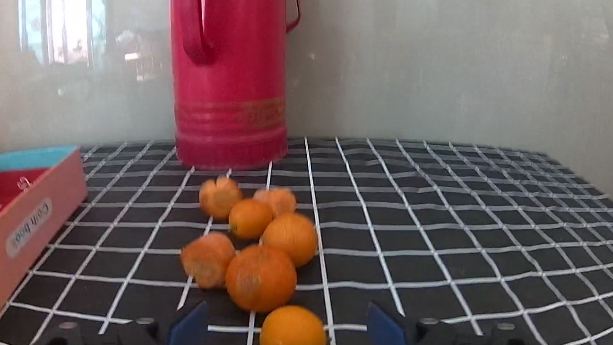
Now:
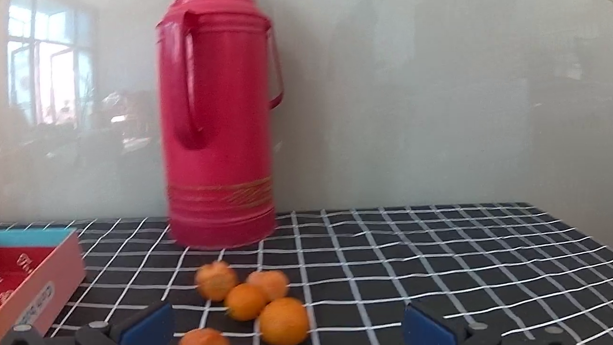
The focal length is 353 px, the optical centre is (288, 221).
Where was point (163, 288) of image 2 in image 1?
[165, 207]
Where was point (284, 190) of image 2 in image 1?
[298, 116]
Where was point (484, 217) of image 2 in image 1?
[503, 162]
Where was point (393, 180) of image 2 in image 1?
[411, 114]
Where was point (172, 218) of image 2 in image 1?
[179, 138]
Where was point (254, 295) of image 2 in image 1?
[259, 211]
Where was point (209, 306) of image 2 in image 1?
[211, 223]
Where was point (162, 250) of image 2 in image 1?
[167, 170]
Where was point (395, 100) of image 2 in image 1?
[416, 34]
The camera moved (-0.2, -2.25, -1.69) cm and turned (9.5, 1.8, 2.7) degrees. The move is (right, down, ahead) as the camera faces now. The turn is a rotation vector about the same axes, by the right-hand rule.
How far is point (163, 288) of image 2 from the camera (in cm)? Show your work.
In image 1: (165, 207)
Lens distortion: too large to triangulate
Estimated depth: about 33.2 cm
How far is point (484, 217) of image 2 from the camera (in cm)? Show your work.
In image 1: (503, 162)
Lens distortion: too large to triangulate
Estimated depth: about 49.8 cm
